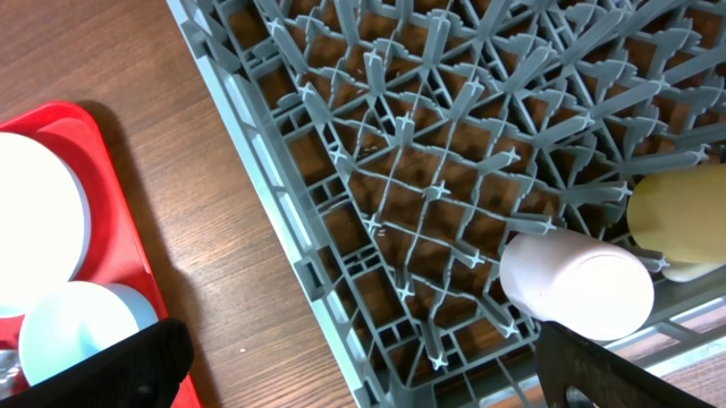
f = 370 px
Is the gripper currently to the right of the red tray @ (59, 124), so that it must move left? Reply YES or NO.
YES
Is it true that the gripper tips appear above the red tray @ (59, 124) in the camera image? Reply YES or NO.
NO
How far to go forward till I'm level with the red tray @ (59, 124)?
30 cm
